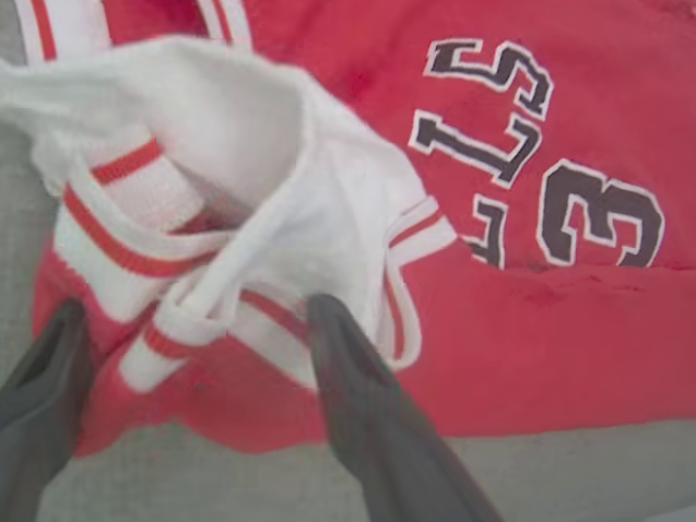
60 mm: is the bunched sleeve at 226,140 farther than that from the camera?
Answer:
Yes.
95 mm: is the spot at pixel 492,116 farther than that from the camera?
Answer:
Yes.
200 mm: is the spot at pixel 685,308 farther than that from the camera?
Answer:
Yes.
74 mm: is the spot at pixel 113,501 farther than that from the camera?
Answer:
Yes.
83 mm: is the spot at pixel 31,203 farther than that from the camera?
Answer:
Yes.
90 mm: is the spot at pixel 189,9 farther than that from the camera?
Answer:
Yes.
